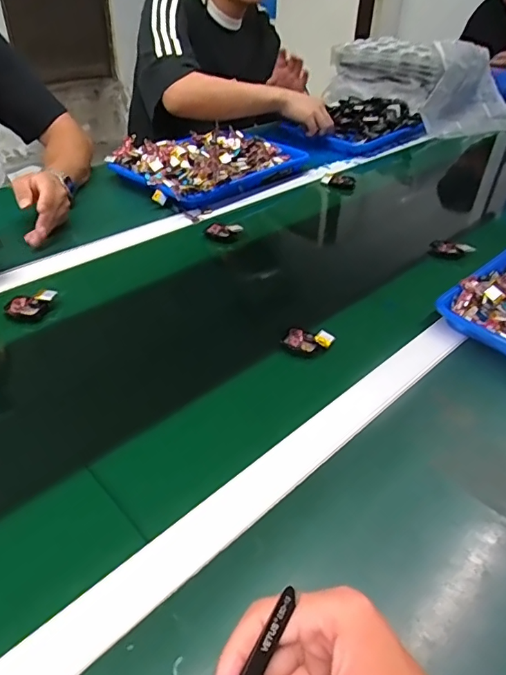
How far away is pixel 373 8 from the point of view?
2053mm

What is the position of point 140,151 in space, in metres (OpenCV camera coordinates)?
(-0.198, -0.327, 0.878)

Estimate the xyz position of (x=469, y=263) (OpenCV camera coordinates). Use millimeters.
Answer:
(316, -109, 729)

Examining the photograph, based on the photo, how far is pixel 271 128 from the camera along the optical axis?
1.336 meters

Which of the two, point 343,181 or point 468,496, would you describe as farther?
point 343,181

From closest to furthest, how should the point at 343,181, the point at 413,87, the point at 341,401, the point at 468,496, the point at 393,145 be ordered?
the point at 468,496, the point at 341,401, the point at 343,181, the point at 393,145, the point at 413,87

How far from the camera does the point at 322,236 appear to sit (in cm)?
263.4

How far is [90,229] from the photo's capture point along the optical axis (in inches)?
34.12

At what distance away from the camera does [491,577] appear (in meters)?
0.366

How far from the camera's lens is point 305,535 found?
1.278 ft

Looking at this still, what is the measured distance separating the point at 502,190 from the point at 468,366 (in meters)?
1.544

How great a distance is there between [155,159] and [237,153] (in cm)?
19.4

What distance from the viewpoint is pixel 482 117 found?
1.335 m

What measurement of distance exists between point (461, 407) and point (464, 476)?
0.102m

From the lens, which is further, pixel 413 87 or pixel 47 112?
pixel 413 87

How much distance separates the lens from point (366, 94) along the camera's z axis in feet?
4.298

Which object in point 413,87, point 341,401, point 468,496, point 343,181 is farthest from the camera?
point 413,87

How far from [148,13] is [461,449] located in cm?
109.4

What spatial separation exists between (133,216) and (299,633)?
0.745 meters

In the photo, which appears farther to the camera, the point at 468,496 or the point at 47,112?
the point at 47,112

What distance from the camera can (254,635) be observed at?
0.835 ft

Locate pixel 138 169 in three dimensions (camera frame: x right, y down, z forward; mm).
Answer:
(-201, -295, 874)

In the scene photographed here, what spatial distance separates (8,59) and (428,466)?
93.7 cm
